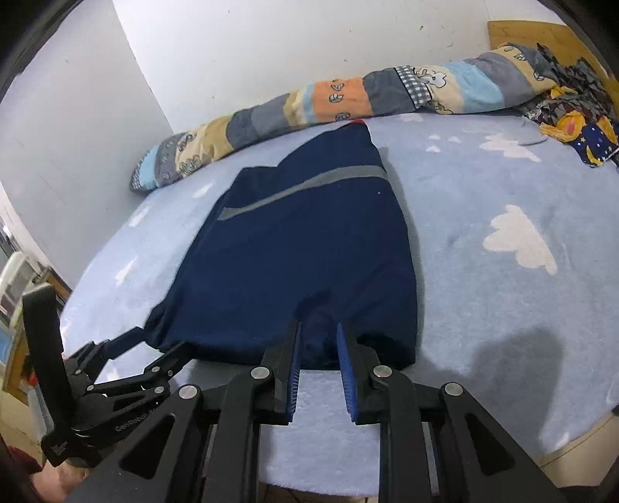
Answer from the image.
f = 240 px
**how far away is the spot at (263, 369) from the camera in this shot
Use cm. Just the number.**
7.7

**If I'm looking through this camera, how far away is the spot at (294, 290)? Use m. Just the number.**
0.179

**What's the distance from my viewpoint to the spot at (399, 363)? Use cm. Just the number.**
14.2

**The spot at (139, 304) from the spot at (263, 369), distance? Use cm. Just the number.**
33.8

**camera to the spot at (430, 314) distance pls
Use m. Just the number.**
0.162

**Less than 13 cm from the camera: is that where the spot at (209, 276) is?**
No

